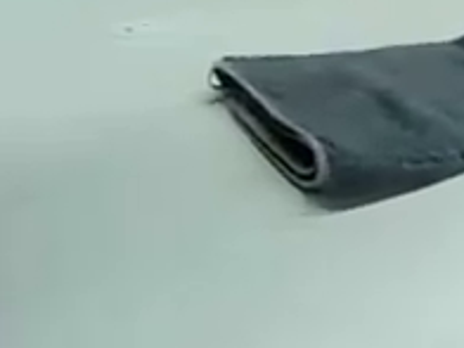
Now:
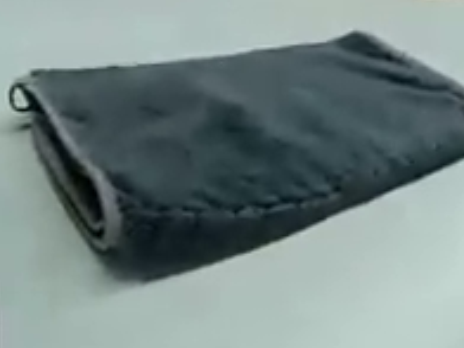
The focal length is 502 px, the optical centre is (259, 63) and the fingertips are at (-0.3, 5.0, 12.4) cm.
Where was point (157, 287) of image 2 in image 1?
[342, 217]
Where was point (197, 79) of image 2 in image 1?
[354, 67]
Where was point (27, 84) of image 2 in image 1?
[223, 67]
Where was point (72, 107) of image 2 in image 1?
[268, 87]
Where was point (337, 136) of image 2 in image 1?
[461, 116]
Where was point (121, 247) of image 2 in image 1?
[325, 185]
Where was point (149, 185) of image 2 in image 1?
[343, 143]
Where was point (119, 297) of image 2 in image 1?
[321, 221]
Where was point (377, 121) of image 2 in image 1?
out of view
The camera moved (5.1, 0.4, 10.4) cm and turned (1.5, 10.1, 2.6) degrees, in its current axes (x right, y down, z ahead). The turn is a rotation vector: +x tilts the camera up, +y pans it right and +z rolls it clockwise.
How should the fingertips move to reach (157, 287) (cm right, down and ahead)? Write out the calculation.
Match in image 1: (342, 217)
Lens distortion: too large to triangulate
Depth ~ 20.4 cm
Right of the camera ~ -4.5 cm
Down from the camera ~ 10.0 cm
From the fingertips = (right, down, depth) - fingertips = (-4.5, 10.0, 20.4) - (-0.3, 5.0, 12.4) = (-4.2, 5.0, 8.0) cm
If I closed now, would that point be between the fingertips? no
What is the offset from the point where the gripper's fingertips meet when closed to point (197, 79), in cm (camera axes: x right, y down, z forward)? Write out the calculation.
Match in image 1: (354, 67)
Lens distortion: small
Without the rotation = (354, 67) rotated by (-1.5, -10.1, -2.6) degrees = (265, 78)
Shift in x = 265 - 197 = 68 px
Pixels from centre = 265 - 259 = 6 px
Depth = (focal length * move right - pixels from centre * move ahead) / shift = (502 * 5.1 - 6 * 10.4) / 68 = (2560.2 - 62.4) / 68 = 2497.8 / 68 = 36.7 cm
Right of the camera = (x - centre x) * depth / focal length = (197 - 259) * 36.7 / 502 = -4.5 cm
Down from the camera = (y - centre y) * depth / focal length = (79 - 63) * 36.7 / 502 = 1.2 cm
From the fingertips = (right, down, depth) - fingertips = (-4.5, 1.2, 36.7) - (-0.3, 5.0, 12.4) = (-4.2, -3.8, 24.3) cm
If I closed now, would that point be between the fingertips? no
